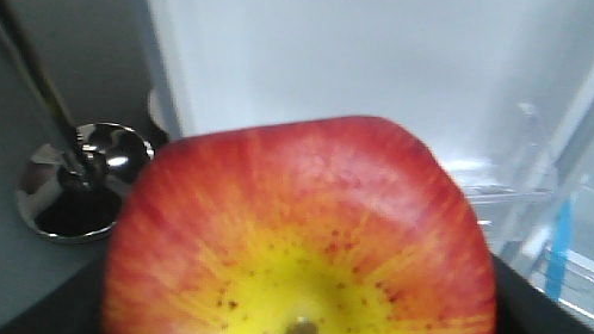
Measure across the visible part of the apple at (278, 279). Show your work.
True size ≈ 5.9 cm
Edge pixels: (106, 279), (494, 279)
Size in the image = 494 − 106 = 388 px
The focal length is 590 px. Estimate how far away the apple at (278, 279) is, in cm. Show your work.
Distance = focal length × true size ÷ size in the image = 590 × 5.9 ÷ 388 = 9.0 cm
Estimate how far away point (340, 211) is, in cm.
8.8
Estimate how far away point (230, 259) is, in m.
0.087
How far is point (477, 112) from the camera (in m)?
0.506
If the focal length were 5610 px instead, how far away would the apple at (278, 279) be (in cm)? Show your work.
Distance = focal length × true size ÷ size in the image = 5610 × 5.9 ÷ 388 = 85.3 cm
